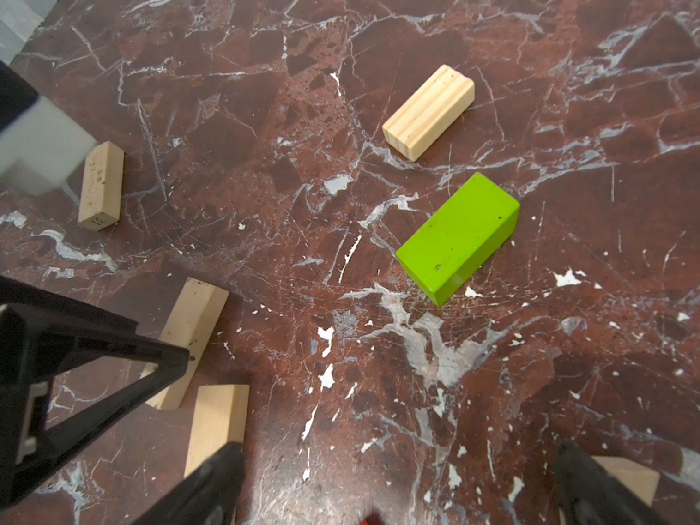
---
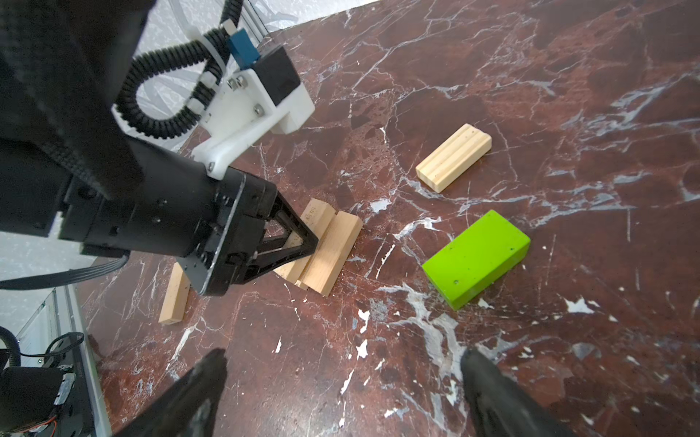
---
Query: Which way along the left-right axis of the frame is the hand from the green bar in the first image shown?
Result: left
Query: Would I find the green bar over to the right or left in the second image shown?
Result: right
